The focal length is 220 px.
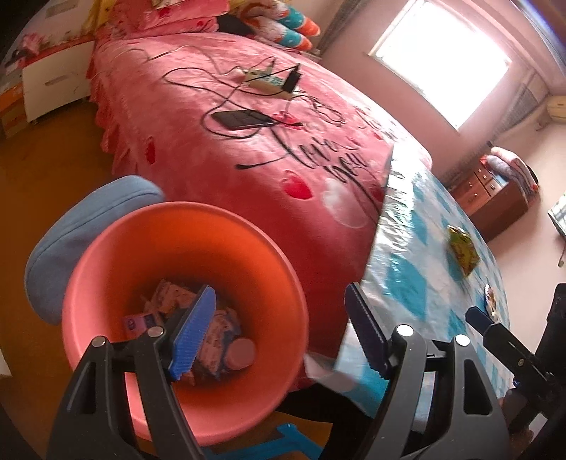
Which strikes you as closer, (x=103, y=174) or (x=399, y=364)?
(x=399, y=364)

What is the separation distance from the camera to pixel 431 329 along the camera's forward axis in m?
0.153

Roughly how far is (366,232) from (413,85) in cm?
266.0

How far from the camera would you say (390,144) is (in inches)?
28.72

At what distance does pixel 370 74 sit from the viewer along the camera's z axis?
2.000m

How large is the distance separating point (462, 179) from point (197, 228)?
2.696m

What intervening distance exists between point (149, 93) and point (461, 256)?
0.713 metres

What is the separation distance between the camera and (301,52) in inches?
67.64

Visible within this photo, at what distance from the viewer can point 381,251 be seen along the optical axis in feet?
0.647

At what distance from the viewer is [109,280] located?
6.11 inches

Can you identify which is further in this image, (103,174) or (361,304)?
(103,174)

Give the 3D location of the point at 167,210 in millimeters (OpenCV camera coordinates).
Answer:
(-107, -20, 187)

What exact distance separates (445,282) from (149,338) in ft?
0.972

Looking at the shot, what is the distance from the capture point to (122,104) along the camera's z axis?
1.304 feet

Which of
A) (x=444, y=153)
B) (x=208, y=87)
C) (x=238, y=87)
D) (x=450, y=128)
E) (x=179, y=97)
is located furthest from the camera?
(x=444, y=153)

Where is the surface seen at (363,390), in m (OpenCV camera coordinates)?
(0.052, 0.099, 0.100)

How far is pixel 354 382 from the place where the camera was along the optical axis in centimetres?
10.1

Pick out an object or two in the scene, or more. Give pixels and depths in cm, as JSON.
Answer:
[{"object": "phone", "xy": [241, 119], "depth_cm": 38.9}, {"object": "yellow snack bag", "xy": [462, 248], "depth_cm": 26.1}, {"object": "orange bin", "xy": [106, 255], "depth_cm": 14.7}, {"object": "collected trash", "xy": [212, 336], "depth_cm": 24.4}, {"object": "desk", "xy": [407, 283], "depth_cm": 17.2}, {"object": "power strip", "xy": [264, 80], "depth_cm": 54.8}]
